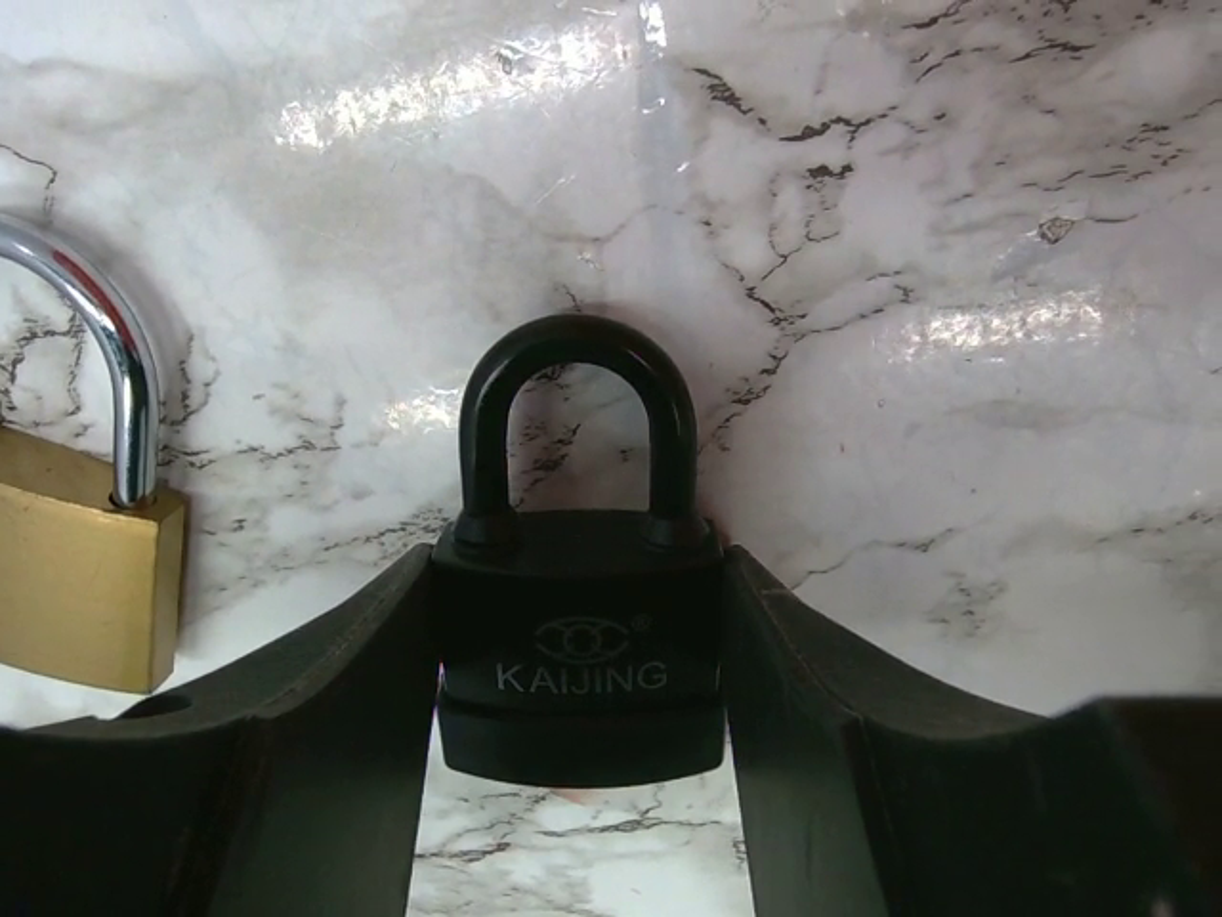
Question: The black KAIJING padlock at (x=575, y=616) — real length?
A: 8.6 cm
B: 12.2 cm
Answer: A: 8.6 cm

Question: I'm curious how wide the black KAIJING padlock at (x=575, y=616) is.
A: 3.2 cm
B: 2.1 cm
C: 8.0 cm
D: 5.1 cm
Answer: D: 5.1 cm

